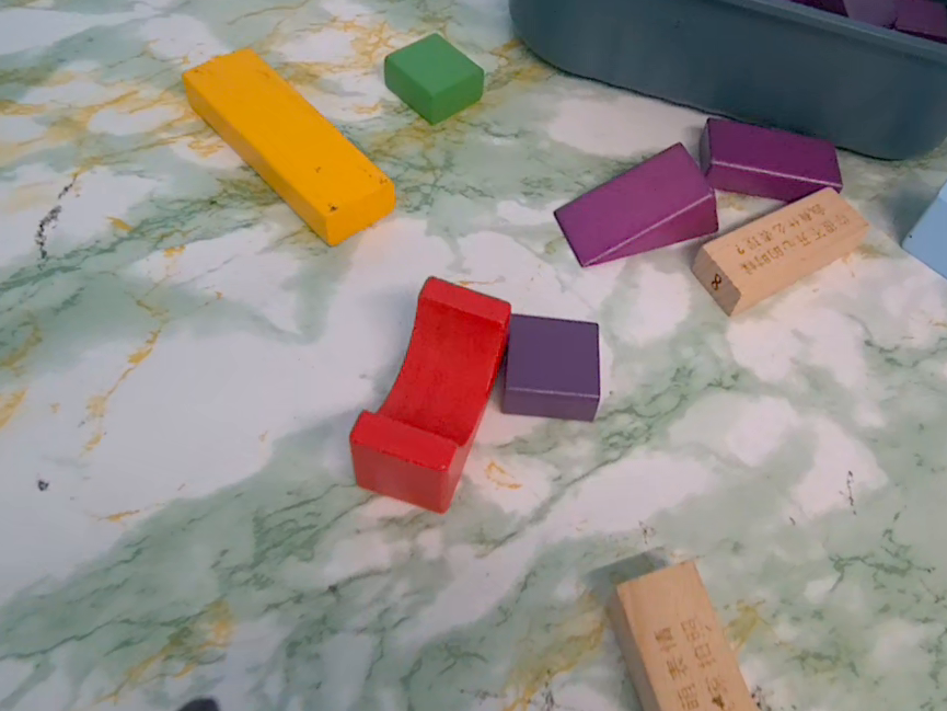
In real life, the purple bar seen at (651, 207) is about 2 inches long.
